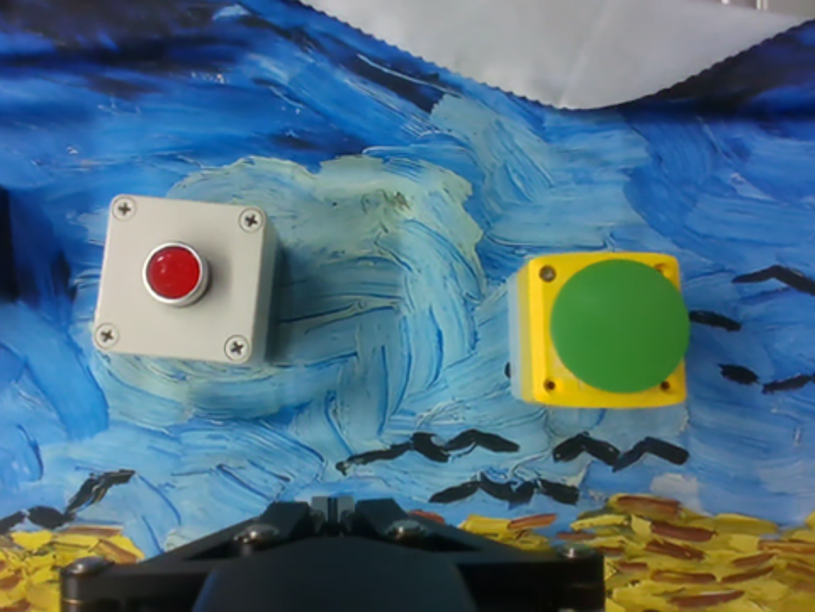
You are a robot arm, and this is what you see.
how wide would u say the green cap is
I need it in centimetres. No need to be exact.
6 cm.
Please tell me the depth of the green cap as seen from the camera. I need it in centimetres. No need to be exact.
34 cm.
